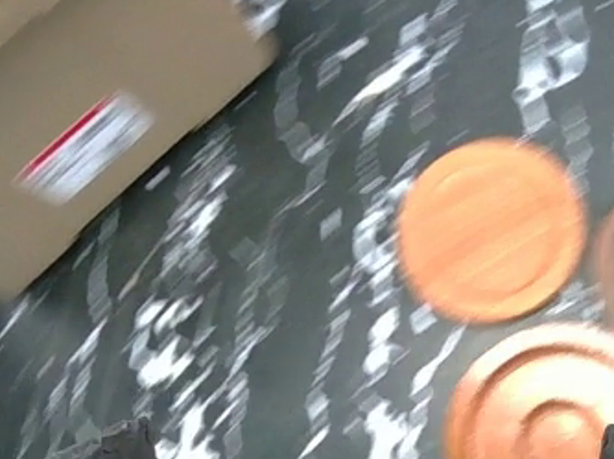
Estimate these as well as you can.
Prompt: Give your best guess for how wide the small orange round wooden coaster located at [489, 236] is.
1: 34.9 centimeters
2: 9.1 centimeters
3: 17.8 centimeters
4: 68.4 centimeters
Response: 2: 9.1 centimeters

